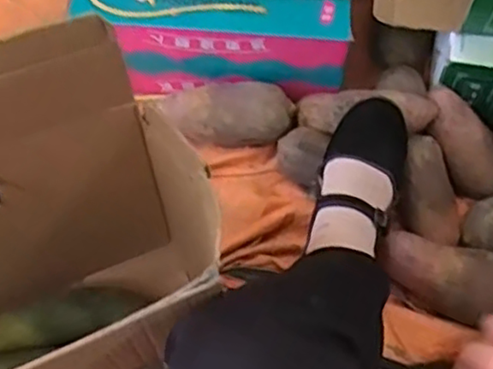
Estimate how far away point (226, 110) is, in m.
0.78
